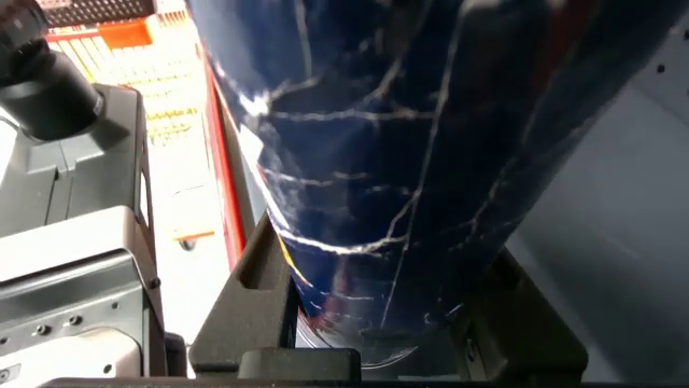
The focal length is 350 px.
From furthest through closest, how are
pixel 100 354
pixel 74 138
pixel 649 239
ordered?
pixel 74 138
pixel 100 354
pixel 649 239

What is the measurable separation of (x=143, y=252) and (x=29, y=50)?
0.221 meters

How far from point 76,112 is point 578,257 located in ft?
1.546

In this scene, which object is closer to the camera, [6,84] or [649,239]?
[649,239]

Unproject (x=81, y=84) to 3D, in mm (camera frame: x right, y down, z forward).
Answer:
(-285, -117, 374)

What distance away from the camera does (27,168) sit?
368mm

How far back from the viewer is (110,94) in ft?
1.414

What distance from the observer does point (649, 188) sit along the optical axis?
20.7cm

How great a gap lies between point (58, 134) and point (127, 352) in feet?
0.833

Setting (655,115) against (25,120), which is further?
(25,120)

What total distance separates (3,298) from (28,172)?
14.8 cm

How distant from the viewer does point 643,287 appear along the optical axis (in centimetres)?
18.0

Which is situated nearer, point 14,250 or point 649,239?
point 649,239

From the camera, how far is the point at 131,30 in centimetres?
59.9

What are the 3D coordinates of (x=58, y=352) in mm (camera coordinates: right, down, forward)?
(-224, 124, 271)

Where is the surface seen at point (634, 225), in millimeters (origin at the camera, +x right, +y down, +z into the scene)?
(161, 18, 196)

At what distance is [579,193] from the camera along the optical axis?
0.216 metres

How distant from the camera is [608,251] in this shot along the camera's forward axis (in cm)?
19.4

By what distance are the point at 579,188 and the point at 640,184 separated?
0.103ft

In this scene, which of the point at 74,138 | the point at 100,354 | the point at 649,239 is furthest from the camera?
the point at 74,138

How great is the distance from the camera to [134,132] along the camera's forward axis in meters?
0.424

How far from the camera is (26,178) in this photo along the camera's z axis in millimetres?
363
